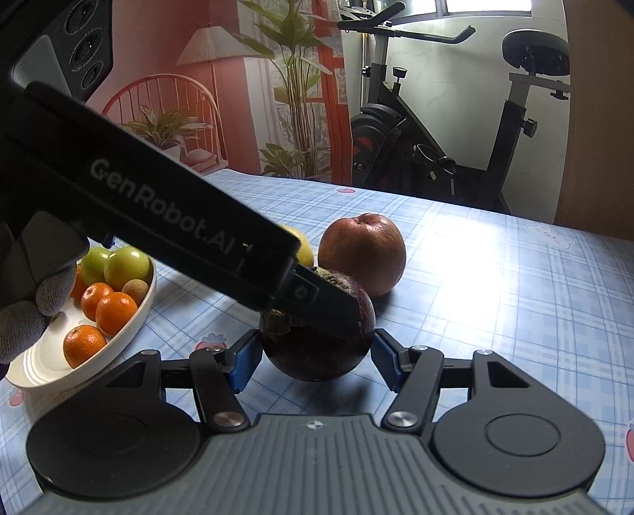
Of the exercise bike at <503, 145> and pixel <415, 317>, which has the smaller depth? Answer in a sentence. In the depth comparison of the exercise bike at <503, 145> and pixel <415, 317>, the closer one is pixel <415, 317>.
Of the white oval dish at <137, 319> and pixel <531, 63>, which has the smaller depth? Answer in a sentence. In the depth comparison of the white oval dish at <137, 319> and pixel <531, 63>, the closer one is the white oval dish at <137, 319>.
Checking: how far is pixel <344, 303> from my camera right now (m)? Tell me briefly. In camera coordinates, pixel <344, 303> has a depth of 0.091 meters.
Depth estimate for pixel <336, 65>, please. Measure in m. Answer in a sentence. From where the picture was taken, pixel <336, 65> is about 0.887 meters away.
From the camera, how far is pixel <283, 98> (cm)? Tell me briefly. Pixel <283, 98> has a depth from the camera of 86.7 centimeters.
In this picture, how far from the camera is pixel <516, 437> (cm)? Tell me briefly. Looking through the camera, pixel <516, 437> is about 4.1 centimeters away.
